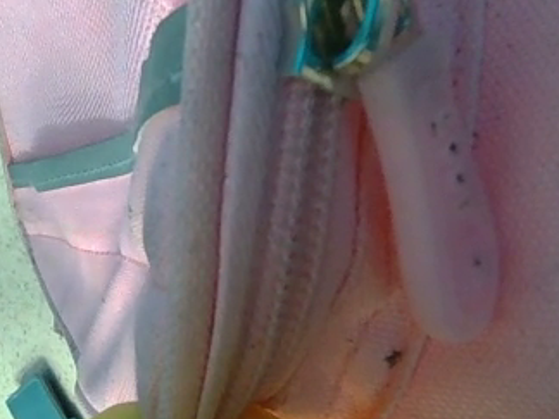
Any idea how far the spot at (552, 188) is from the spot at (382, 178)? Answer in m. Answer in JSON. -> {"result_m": 0.022}
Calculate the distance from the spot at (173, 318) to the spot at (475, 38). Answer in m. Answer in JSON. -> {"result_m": 0.051}
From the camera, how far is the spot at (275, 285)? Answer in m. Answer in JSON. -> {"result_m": 0.073}
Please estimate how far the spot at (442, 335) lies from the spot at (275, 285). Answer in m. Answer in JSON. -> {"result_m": 0.027}
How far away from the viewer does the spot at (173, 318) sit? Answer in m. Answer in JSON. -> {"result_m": 0.070}
